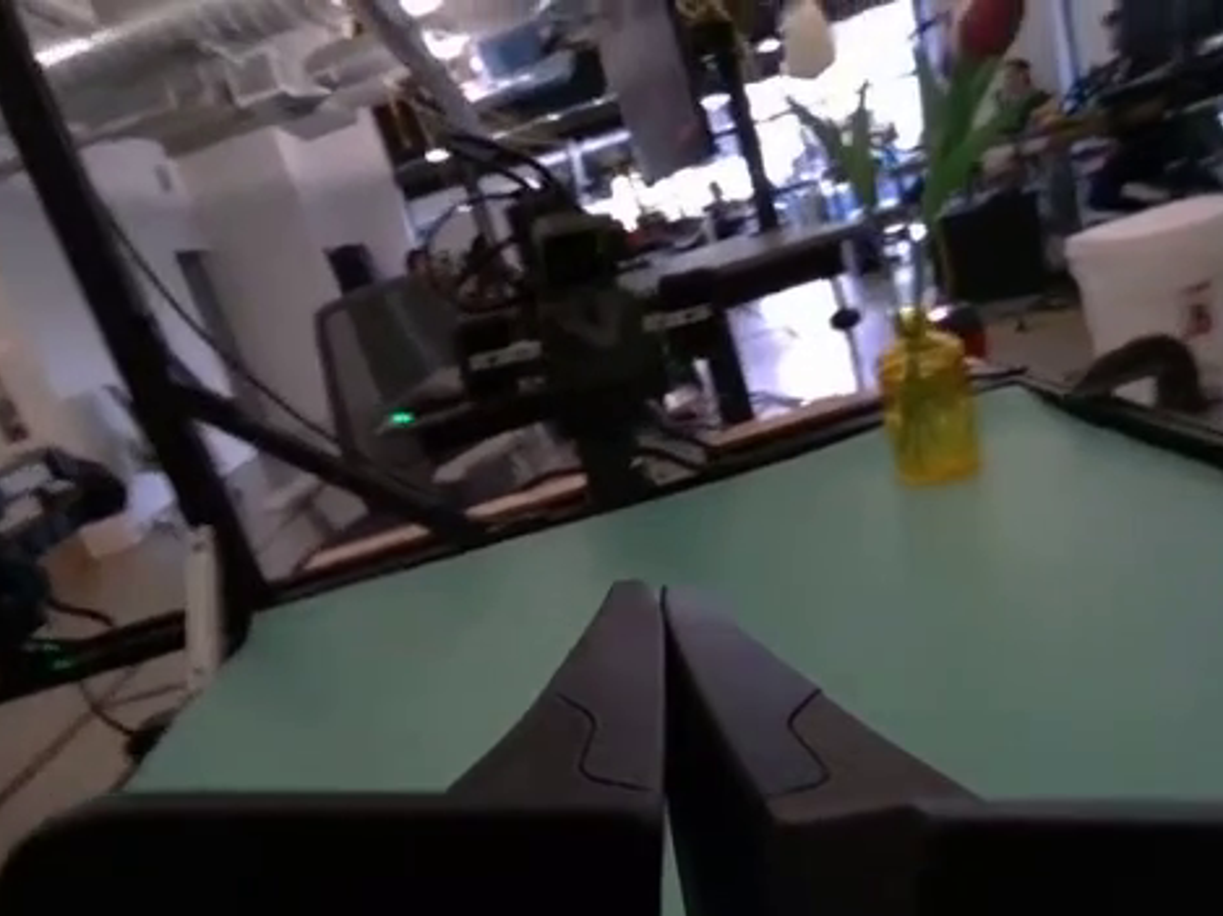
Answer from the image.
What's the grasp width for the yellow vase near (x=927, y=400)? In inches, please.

approximately 2.4 inches

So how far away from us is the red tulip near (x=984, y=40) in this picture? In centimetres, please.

approximately 51.1 centimetres

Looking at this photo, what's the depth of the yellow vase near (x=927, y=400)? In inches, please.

approximately 24.3 inches

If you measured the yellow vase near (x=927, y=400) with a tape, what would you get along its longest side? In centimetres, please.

approximately 10.9 centimetres

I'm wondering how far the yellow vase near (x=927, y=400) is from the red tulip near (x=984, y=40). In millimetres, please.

approximately 234 millimetres

